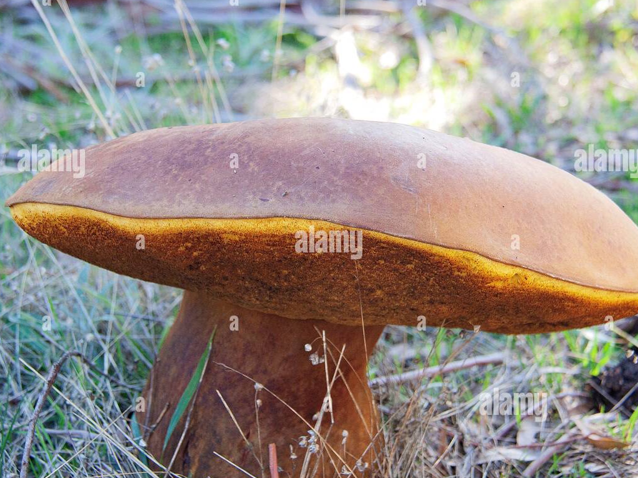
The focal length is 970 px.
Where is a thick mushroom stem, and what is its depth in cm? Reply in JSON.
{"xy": [265, 405], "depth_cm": 36.3}
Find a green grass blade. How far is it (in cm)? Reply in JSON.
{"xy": [190, 391], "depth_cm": 36.8}
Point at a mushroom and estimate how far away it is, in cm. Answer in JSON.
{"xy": [328, 275], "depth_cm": 30.5}
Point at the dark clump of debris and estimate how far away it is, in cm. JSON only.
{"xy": [635, 386], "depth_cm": 45.1}
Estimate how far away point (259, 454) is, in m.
0.361
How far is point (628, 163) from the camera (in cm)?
64.9
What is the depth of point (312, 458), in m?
0.366
